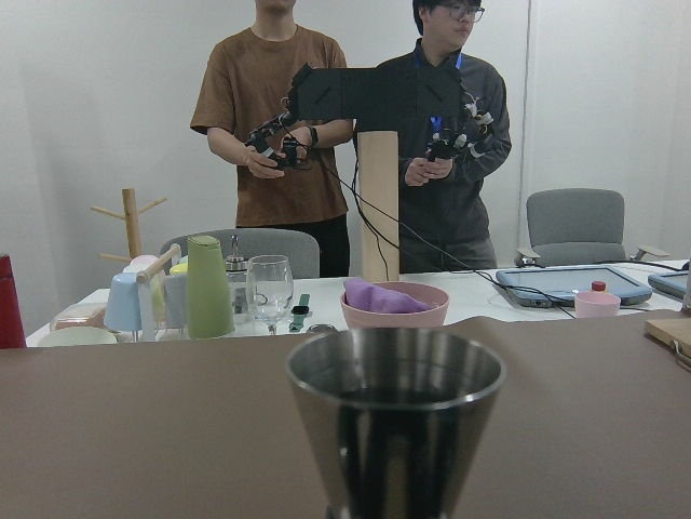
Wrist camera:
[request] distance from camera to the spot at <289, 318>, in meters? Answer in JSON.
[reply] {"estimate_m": 1.079}
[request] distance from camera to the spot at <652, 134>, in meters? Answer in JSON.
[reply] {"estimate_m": 2.689}
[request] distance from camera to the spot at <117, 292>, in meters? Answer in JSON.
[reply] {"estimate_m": 0.821}
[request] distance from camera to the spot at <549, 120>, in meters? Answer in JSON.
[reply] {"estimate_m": 2.612}
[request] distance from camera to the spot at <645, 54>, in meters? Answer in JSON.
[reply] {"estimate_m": 2.593}
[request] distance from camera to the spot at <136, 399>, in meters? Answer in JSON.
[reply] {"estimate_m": 0.549}
